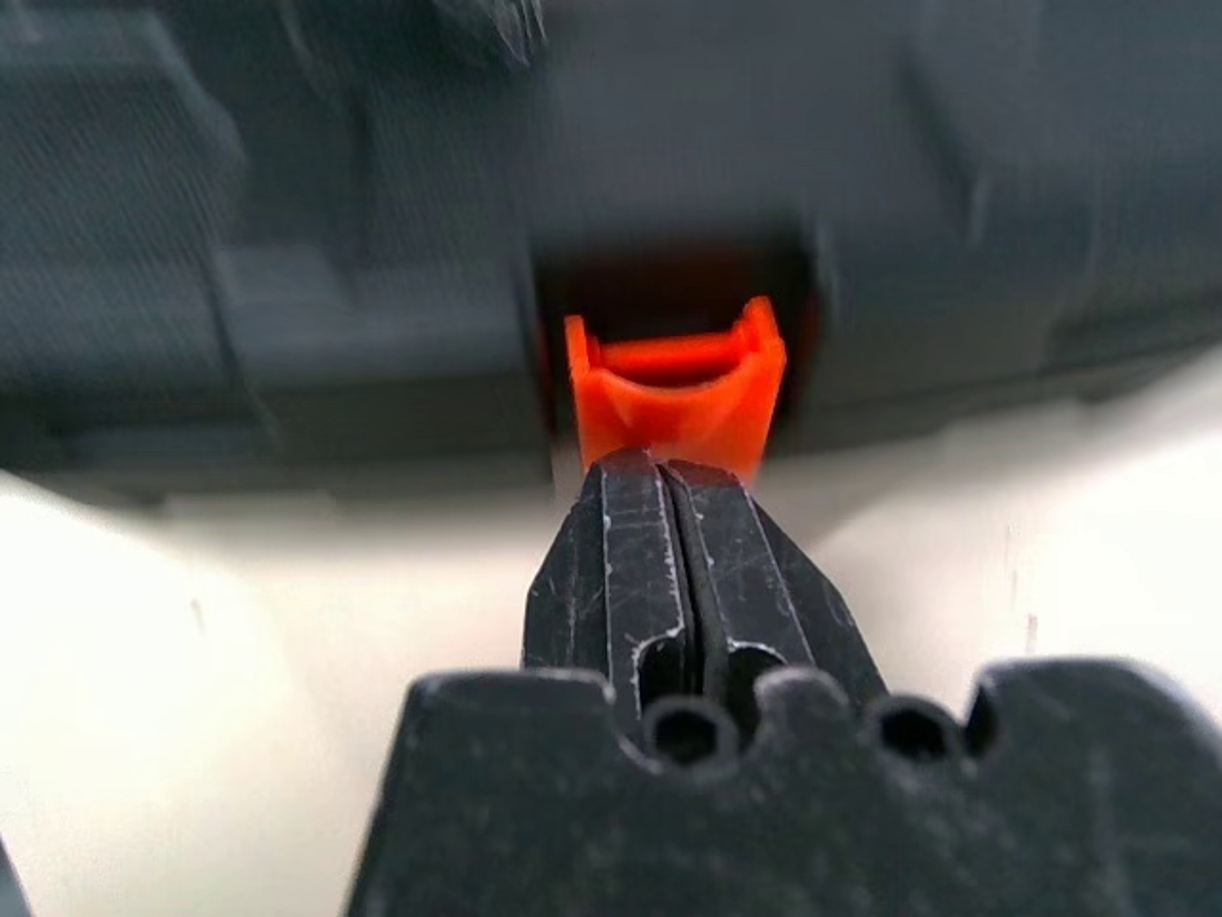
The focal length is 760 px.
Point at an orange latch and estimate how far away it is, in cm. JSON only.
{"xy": [694, 396], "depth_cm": 10.0}
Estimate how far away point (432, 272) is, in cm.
9.7
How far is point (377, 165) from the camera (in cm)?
9.9
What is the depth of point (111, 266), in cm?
9.3
